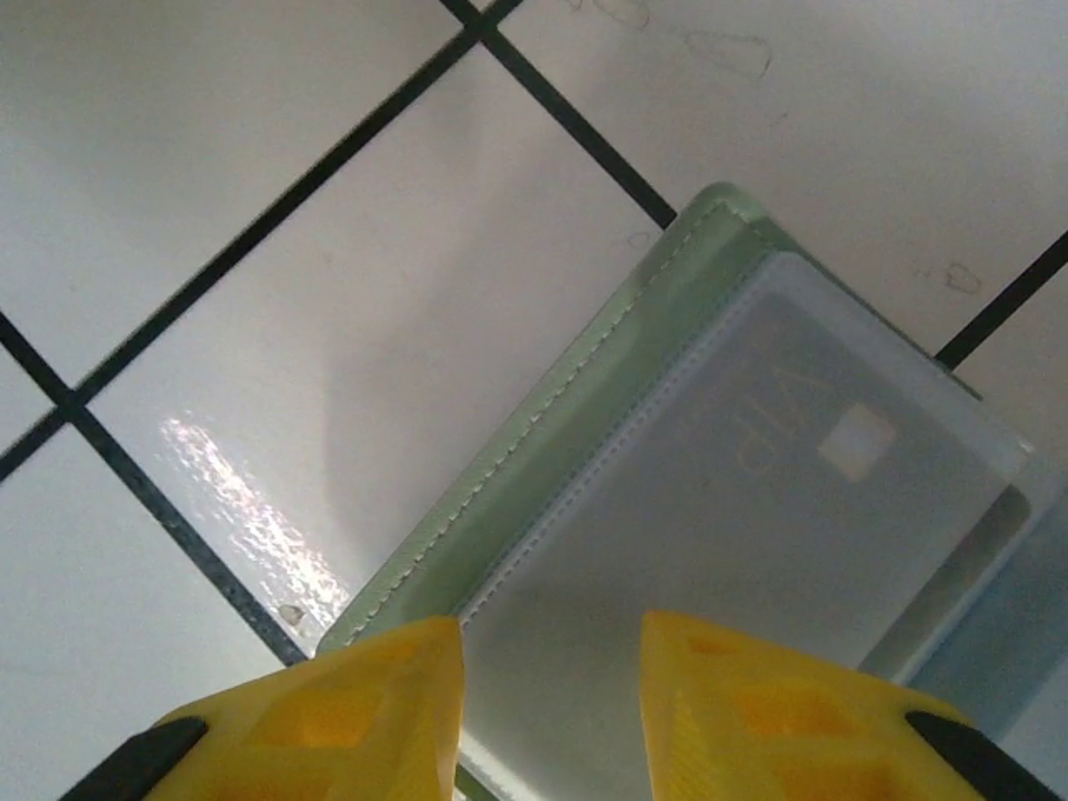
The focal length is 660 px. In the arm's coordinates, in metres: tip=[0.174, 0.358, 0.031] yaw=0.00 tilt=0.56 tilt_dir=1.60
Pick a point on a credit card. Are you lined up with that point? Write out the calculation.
Credit card: at (785, 499)
Going straight down, the gripper lands at: (549, 634)
Gap right in the image ≈ 0.038 m
Gap up in the image ≈ 0.020 m
Image right, in the arm's axes = (cos(yaw), sin(yaw)) = (cos(0.00), sin(0.00)) = (1.000, 0.000)
Image up, in the arm's axes = (-sin(yaw), cos(yaw)) = (0.000, 1.000)
Move = gap right × image right + gap up × image up = 0.038 × (1.000, 0.000) + 0.020 × (0.000, 1.000) = (0.038, 0.020) m
Goal = tip + move = (0.174, 0.358) + (0.038, 0.020) = (0.212, 0.378) m
Distance to move = √(0.038² + 0.020²) = 0.043 m
Lined up (within 0.02 m)? 0.043 ≥ 0.02, so no
